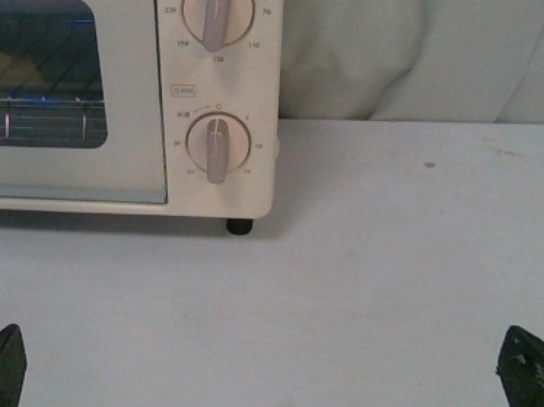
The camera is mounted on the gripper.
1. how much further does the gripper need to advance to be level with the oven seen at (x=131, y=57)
Roughly 232 mm ahead of the tips.
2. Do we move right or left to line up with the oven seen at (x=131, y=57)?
Left.
